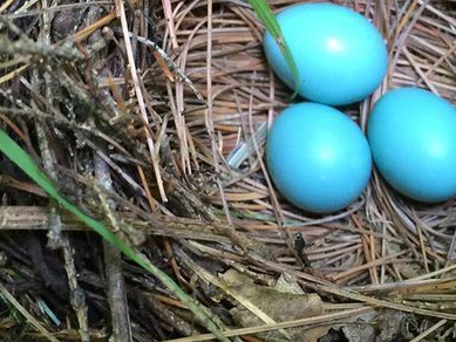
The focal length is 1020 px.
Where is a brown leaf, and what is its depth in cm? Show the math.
Pixel: (274, 305)
Opposite edges: (218, 280), (329, 328)
Apparent size = √((329 − 218)² + (328 − 280)²) = 121 px
Real size ≈ 2.3 cm
Depth = focal length × real size ÷ apparent size = 1020 × 2.3 ÷ 121 = 19.4 cm
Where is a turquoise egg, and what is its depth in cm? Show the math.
Pixel: (329, 53)
Opposite edges: (266, 34), (382, 77)
Apparent size = √((382 − 266)² + (77 − 34)²) = 124 px
Real size ≈ 2.7 cm
Depth = focal length × real size ÷ apparent size = 1020 × 2.7 ÷ 124 = 22.2 cm
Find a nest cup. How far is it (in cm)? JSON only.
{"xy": [434, 45], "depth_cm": 24.1}
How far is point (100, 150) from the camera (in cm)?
18.4
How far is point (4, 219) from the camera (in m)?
0.175
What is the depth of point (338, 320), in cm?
19.3
